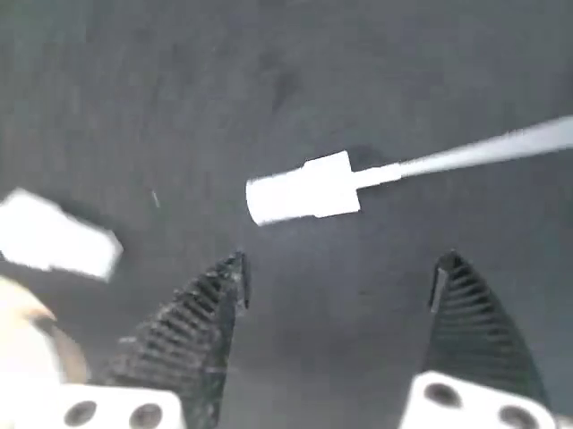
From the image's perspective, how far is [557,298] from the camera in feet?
0.634

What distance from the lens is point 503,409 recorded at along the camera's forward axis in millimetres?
72

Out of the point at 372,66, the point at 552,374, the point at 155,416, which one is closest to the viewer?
the point at 155,416

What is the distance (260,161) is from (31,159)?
95mm

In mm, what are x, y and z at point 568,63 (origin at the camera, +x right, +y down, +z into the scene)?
(107, -55, 150)

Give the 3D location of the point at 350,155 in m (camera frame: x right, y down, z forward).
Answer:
(0.028, -0.023, 0.166)

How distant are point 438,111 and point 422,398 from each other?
4.56 inches

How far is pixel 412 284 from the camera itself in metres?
0.191

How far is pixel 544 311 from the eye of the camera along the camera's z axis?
0.197m

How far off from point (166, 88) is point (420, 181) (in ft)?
0.356

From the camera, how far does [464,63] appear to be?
0.494ft

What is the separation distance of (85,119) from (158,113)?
0.095 feet

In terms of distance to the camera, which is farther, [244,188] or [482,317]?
[244,188]

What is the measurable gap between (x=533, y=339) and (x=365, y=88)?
153 mm

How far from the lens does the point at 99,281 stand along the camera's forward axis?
19.3 cm

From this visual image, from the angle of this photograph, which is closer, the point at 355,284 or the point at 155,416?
the point at 155,416

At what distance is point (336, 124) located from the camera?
161 millimetres

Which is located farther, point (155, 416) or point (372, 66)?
point (372, 66)

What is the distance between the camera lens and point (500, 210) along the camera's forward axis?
0.175m

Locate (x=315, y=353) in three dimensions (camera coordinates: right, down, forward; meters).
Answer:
(0.018, 0.074, 0.210)

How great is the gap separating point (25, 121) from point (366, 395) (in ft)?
0.687

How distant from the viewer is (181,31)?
14.7cm

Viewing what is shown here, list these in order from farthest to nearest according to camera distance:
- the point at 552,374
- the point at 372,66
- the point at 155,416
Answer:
the point at 552,374, the point at 372,66, the point at 155,416
